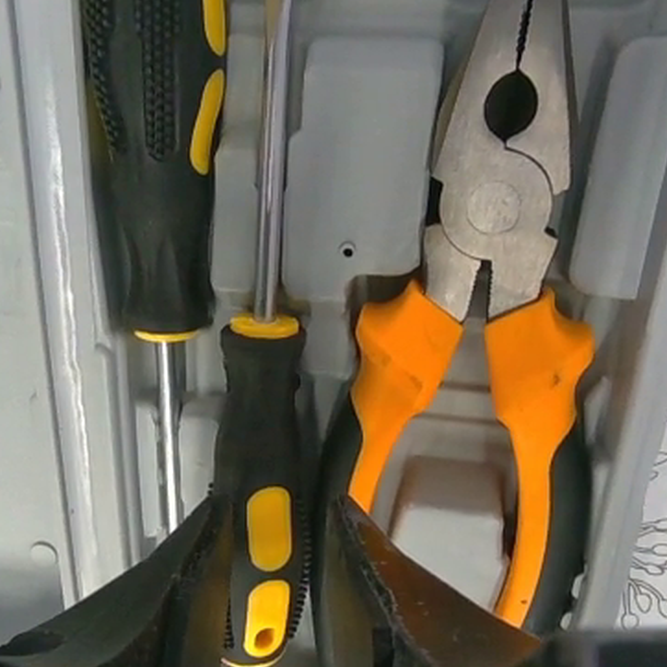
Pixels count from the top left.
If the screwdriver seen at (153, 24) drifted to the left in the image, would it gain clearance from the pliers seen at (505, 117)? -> yes
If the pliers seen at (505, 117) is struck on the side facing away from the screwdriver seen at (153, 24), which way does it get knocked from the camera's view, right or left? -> left
